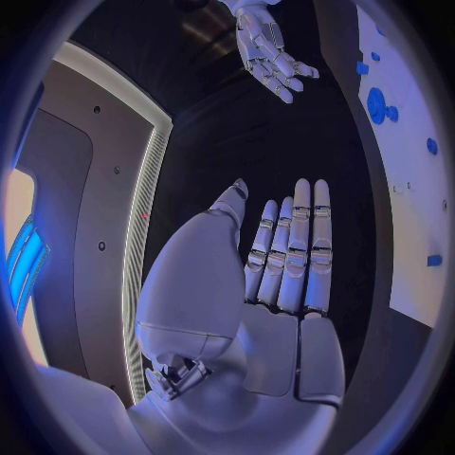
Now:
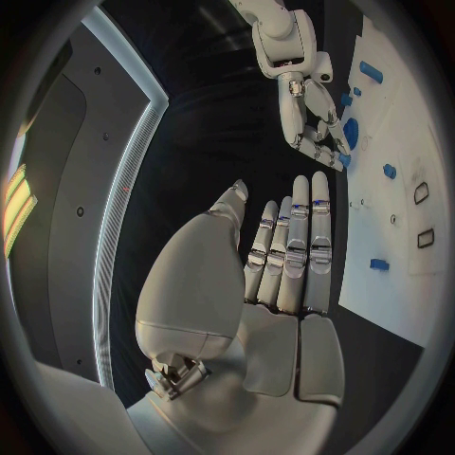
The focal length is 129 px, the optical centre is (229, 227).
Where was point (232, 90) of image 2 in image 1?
[233, 93]
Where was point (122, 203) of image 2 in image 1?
[142, 230]
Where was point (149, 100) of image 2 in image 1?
[153, 126]
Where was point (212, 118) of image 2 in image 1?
[219, 127]
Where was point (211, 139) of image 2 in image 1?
[222, 148]
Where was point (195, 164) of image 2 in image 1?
[209, 177]
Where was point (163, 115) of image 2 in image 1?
[169, 137]
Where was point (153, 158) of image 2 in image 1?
[166, 181]
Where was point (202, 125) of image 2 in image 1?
[209, 136]
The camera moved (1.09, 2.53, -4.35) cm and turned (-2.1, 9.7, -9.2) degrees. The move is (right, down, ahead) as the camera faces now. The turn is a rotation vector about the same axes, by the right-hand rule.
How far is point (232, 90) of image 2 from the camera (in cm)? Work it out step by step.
In image 1: (233, 93)
Lens distortion: small
Corrected for the turn = (233, 93) rotated by (2.1, -9.7, 9.2) degrees = (234, 84)
Shift in y = 84 - 90 = -6 px, too small to triangulate
Depth ≈ 87.1 cm
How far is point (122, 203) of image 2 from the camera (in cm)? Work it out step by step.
In image 1: (142, 230)
Lens distortion: too large to triangulate
Depth ≈ 101.7 cm
